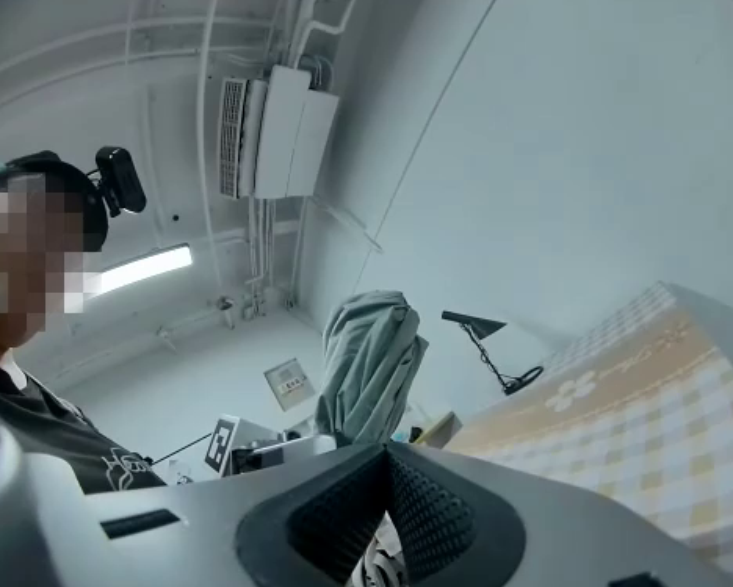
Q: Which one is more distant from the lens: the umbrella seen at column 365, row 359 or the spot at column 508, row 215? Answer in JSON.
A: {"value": "spot at column 508, row 215"}
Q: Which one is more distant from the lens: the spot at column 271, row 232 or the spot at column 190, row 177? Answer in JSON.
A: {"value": "spot at column 271, row 232"}
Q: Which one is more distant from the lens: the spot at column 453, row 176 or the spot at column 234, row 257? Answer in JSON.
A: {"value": "spot at column 234, row 257"}
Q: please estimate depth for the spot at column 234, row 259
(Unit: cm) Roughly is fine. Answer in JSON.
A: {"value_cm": 247}
